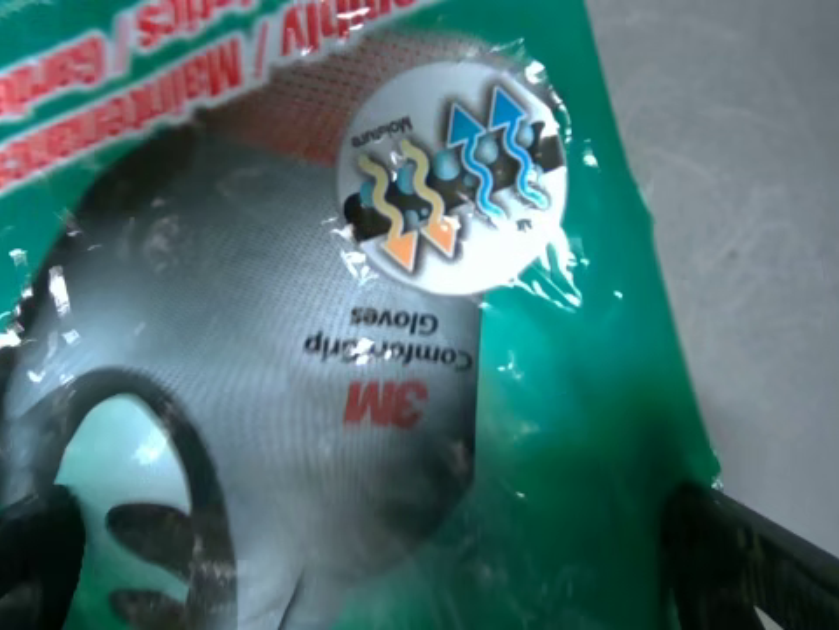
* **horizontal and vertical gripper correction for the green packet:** 0.8 inches to the left, then 1.4 inches up.
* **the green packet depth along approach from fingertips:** 0.5 inches.
